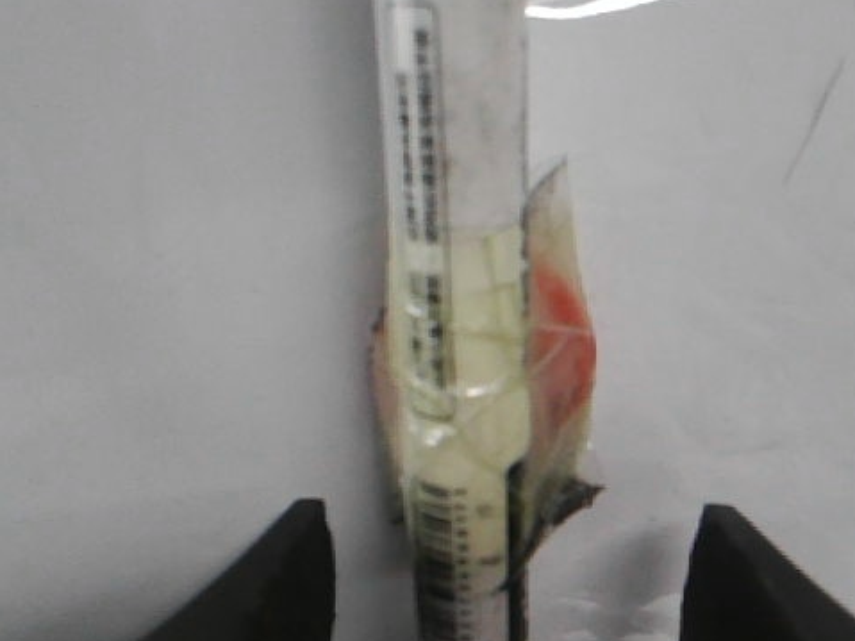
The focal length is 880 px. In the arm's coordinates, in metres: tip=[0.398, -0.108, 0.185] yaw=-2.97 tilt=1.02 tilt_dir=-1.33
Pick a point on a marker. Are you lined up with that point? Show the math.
Marker: at (457, 279)
Spot straight below the gripper: (508, 564)
Offset right in the picture: about -0.003 m
Offset up in the picture: about 0.013 m
Picture right, in the arm's axes = (cos(yaw), sin(yaw)) = (cos(-2.97), sin(-2.97)) = (-0.985, -0.171)
Picture up, in the arm's axes = (-sin(yaw), cos(yaw)) = (0.171, -0.985)
Move = offset right * picture right + offset up * picture up = -0.003 * (-0.985, -0.171) + 0.013 * (0.171, -0.985) = (0.005, -0.012) m
New position = tip + move = (0.398, -0.108) + (0.005, -0.012) = (0.403, -0.120) m
Distance to move = sqrt(0.005^2 + (-0.012)^2) = 0.013 m
Lined up (within 0.02 m)? 0.013 < 0.02, so yes
